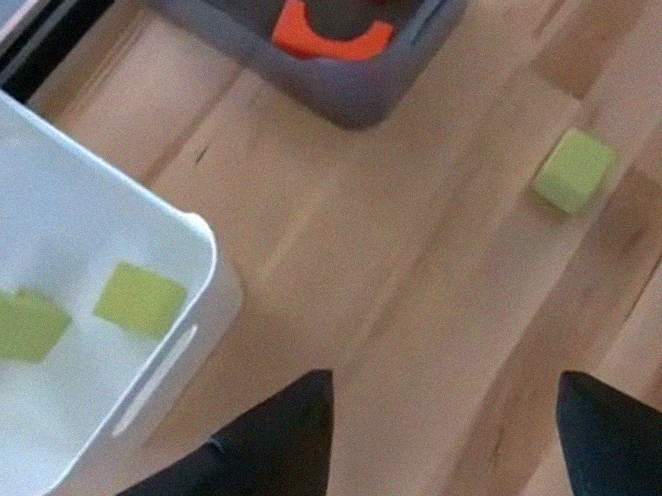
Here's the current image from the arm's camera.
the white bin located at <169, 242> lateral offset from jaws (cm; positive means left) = +14.2
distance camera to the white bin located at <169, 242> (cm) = 32.3
